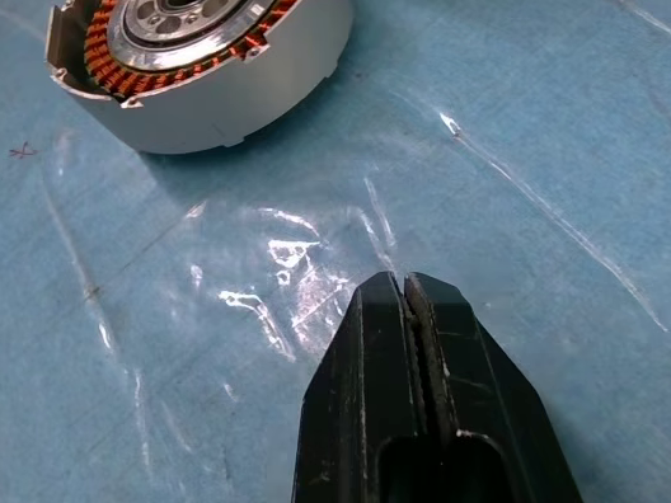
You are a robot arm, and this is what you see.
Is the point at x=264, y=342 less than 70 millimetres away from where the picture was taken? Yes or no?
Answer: No.
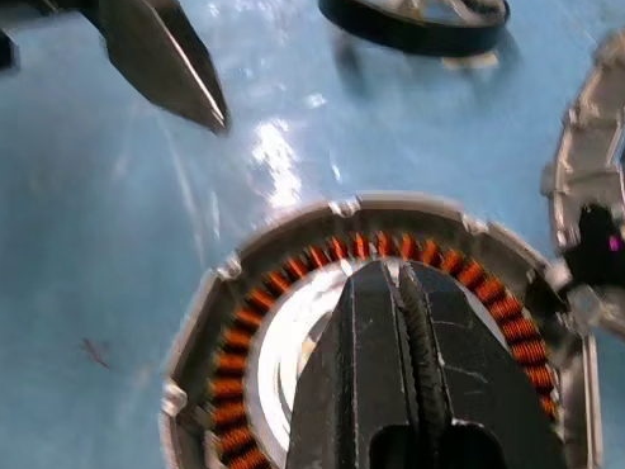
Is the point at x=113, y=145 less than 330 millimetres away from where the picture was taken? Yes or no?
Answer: Yes.
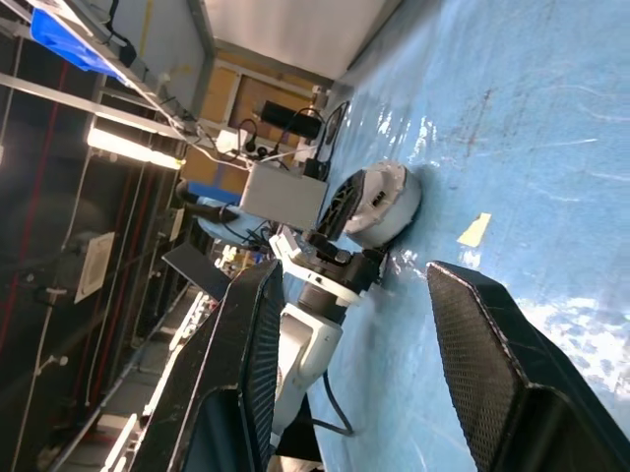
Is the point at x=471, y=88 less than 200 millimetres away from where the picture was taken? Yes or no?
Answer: No.
